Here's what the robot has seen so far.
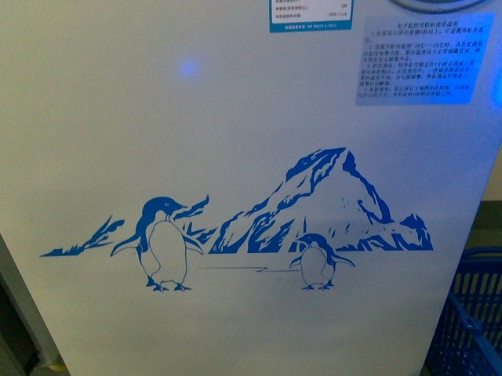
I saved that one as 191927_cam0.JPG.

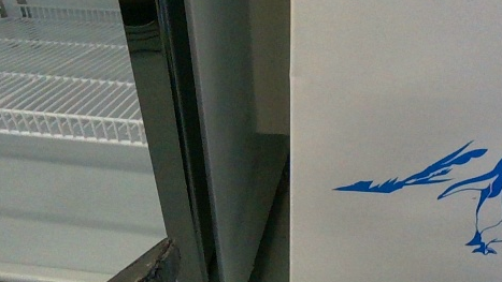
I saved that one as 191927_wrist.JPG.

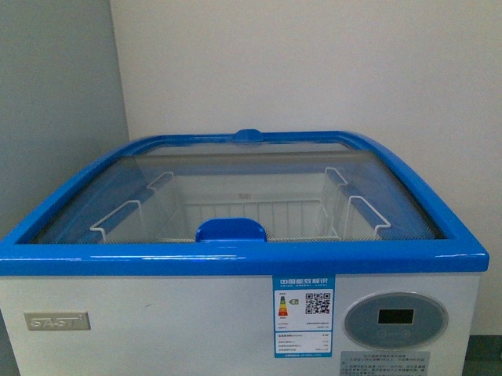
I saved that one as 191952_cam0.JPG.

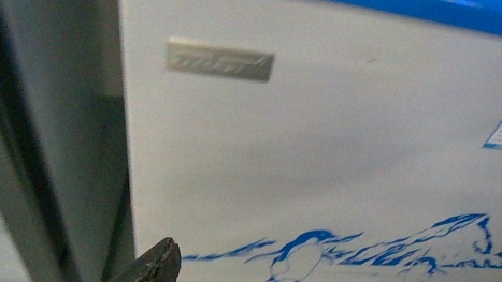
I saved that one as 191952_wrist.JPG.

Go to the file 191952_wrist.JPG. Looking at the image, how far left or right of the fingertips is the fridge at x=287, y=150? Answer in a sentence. The left/right gap between the gripper fingers and the fridge at x=287, y=150 measures 1 inch to the left.
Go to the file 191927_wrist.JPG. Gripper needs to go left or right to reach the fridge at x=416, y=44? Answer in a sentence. To line up with the fridge at x=416, y=44, the gripper must shift right.
